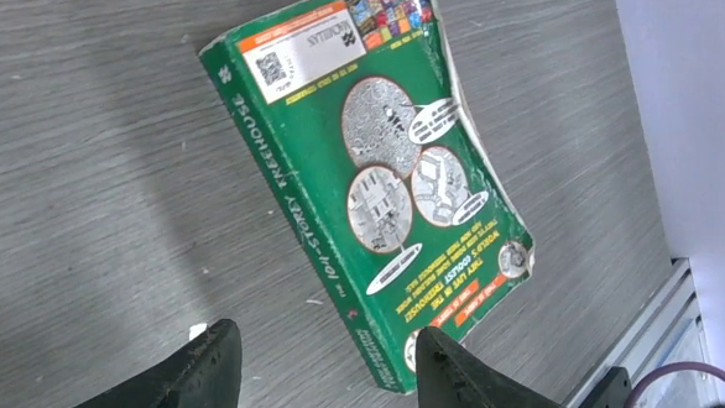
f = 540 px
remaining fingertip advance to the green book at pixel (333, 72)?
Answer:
15.5 centimeters
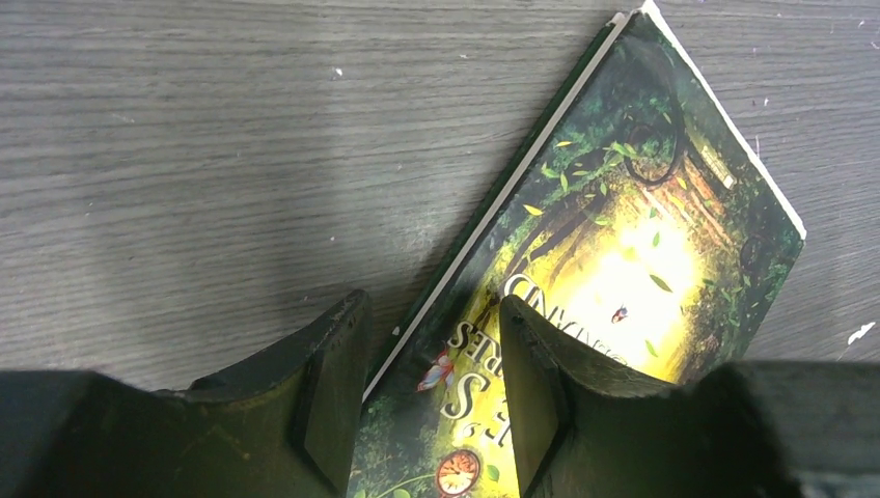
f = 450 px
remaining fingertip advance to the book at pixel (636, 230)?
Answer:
3.6 centimeters
